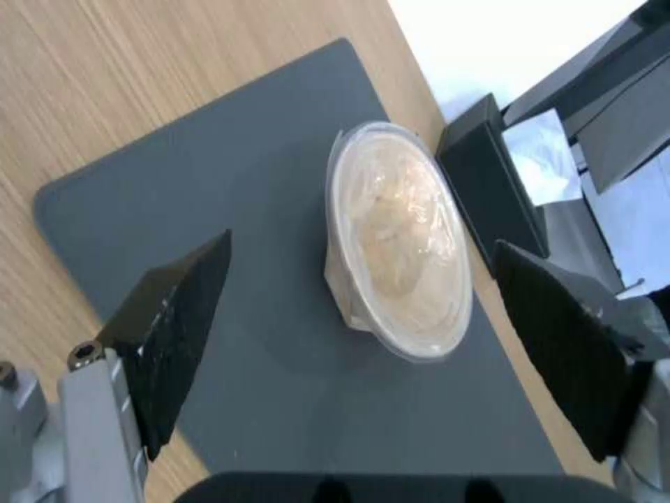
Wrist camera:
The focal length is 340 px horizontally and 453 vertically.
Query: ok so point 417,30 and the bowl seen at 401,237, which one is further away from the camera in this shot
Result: Point 417,30.
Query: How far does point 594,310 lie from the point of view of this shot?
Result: 3.4 in.
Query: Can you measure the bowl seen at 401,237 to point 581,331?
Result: 10.2 in.
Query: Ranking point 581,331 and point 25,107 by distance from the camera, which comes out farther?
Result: Point 25,107.
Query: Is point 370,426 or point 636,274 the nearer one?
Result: Point 370,426.
